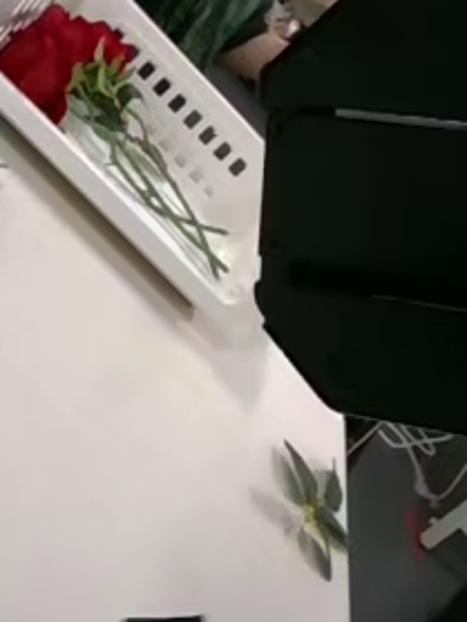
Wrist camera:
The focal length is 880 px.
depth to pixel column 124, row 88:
0.925 metres.
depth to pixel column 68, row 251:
0.717 metres.
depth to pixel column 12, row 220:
0.680 metres.
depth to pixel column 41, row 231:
0.707 metres.
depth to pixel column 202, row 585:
0.574 metres.
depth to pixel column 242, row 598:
0.596 metres.
